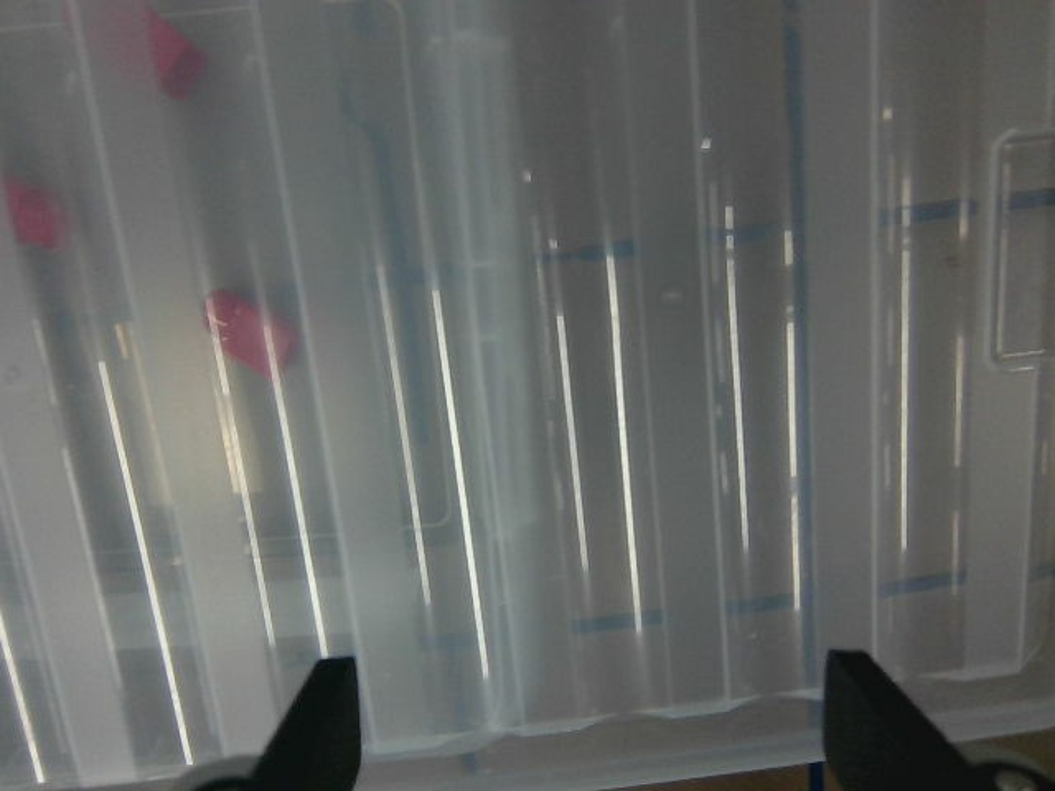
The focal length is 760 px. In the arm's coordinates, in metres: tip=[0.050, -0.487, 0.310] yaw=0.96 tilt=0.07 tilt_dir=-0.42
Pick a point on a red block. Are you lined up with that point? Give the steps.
Red block: at (38, 221)
Going straight down, the gripper lands at: (557, 486)
Error right in the picture ~ -0.194 m
Error up in the picture ~ 0.106 m
Picture right, in the arm's axes = (cos(yaw), sin(yaw)) = (cos(0.96), sin(0.96)) = (0.574, 0.819)
Picture up, in the arm's axes = (-sin(yaw), cos(yaw)) = (-0.819, 0.574)
Move = error right * picture right + error up * picture up = -0.194 * (0.574, 0.819) + 0.106 * (-0.819, 0.574) = (-0.198, -0.098) m
Goal = tip + move = (0.050, -0.487) + (-0.198, -0.098) = (-0.148, -0.585) m
Distance to move = sqrt((-0.198)**2 + (-0.098)**2) = 0.221 m
Lined up (within 0.02 m)? 0.221 >= 0.02, so no
